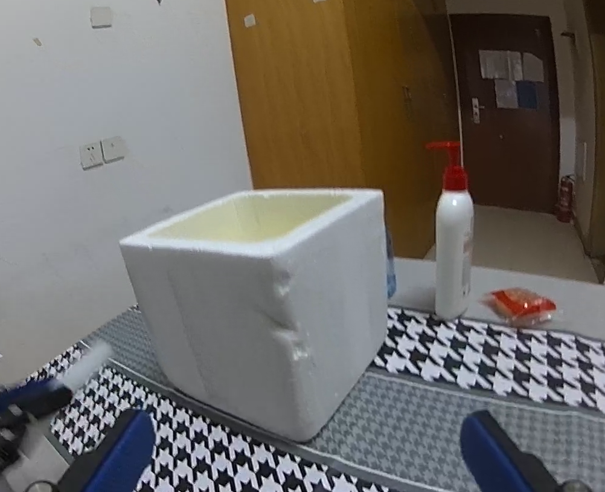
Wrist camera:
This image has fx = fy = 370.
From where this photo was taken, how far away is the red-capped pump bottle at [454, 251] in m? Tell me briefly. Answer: Somewhere near 0.366 meters.
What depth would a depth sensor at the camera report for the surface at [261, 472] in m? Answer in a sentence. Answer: It's 0.233 meters away.
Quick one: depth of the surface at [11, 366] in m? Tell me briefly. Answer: 0.855 meters, roughly.
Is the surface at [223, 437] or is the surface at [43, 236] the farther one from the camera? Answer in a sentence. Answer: The more distant is the surface at [43, 236].
